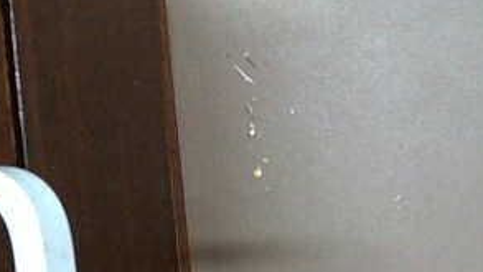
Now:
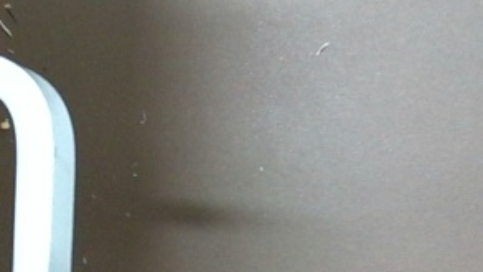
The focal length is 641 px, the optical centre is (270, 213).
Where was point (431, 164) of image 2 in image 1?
out of view
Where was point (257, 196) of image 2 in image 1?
out of view
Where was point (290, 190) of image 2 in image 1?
out of view
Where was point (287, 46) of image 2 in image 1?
out of view
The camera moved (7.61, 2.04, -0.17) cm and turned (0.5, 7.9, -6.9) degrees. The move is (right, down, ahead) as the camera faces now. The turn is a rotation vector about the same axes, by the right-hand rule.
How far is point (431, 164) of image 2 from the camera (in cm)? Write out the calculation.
Match in image 1: out of view, so can't triangulate
Depth by eye: about 25.9 cm
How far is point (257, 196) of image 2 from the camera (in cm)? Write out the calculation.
Match in image 1: out of view, so can't triangulate
Depth by eye: about 26.9 cm
